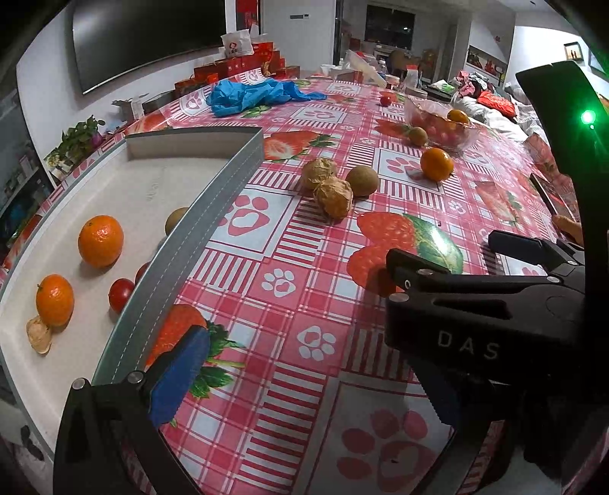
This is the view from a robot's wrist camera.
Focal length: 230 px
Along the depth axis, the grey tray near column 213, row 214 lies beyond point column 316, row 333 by 3 cm.
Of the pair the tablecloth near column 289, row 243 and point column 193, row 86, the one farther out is point column 193, row 86.
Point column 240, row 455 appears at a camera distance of 8 cm.
